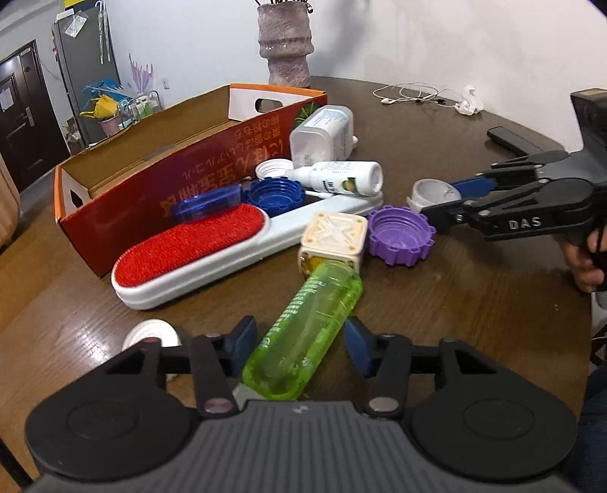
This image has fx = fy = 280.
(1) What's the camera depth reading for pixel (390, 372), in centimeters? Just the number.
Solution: 7.5
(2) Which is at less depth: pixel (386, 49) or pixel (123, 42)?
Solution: pixel (386, 49)
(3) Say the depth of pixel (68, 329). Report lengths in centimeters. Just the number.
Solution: 16.9
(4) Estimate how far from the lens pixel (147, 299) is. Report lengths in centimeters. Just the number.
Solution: 17.1
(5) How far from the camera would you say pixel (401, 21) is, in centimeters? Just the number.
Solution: 50.1
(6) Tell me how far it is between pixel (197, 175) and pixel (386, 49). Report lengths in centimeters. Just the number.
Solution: 66.6
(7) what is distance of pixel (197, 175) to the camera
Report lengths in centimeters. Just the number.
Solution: 24.5
